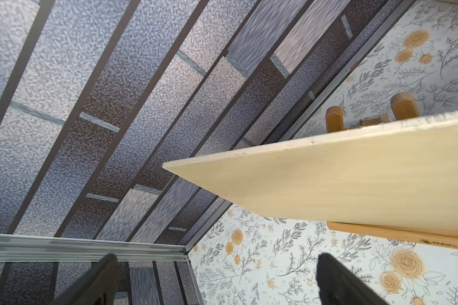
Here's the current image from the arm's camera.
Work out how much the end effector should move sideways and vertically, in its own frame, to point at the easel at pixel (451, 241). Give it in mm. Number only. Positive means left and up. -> [-334, -155]
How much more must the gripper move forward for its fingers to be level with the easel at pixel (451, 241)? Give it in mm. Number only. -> 138
